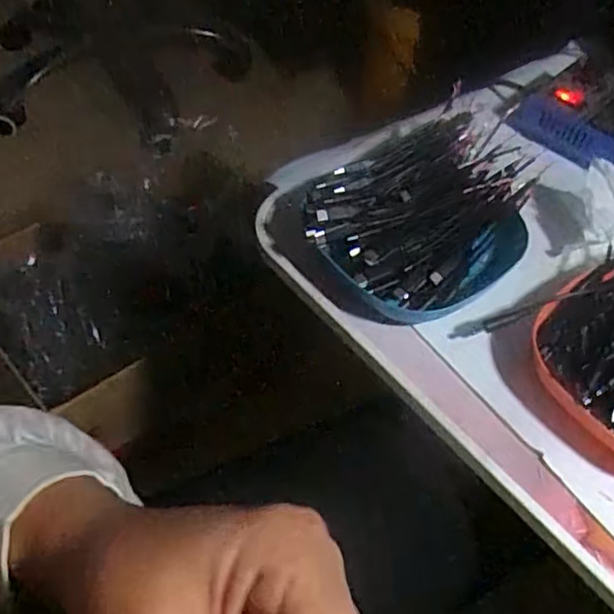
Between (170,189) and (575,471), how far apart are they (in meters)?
0.713

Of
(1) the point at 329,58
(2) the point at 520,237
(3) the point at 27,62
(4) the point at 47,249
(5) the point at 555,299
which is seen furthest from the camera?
(3) the point at 27,62

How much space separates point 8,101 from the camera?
122.2 cm

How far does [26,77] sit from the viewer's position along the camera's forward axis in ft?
4.006

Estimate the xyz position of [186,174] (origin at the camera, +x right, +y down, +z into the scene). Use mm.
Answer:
(-165, -184, 913)

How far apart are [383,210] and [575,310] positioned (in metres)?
0.138

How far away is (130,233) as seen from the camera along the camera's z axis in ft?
2.468

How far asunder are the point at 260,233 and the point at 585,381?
0.239 metres

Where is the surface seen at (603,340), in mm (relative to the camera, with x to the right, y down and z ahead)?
(177, 20, 378)

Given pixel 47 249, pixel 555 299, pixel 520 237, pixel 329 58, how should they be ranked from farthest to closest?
pixel 47 249
pixel 329 58
pixel 520 237
pixel 555 299

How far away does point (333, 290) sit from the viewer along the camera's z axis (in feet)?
1.388

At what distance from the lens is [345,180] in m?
0.444

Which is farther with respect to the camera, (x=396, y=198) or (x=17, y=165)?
(x=17, y=165)

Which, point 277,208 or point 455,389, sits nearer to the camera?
point 455,389

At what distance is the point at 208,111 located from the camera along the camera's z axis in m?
0.794

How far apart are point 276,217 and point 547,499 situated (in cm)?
25.1

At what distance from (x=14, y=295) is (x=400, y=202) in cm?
50.1

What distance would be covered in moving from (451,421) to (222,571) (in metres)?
0.216

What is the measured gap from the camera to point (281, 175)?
508 mm

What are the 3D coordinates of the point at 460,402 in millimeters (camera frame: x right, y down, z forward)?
(92, 57, 385)

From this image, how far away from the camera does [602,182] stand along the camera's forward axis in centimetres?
45.6

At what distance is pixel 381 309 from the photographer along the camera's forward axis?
0.417 metres

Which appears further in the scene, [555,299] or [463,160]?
[463,160]
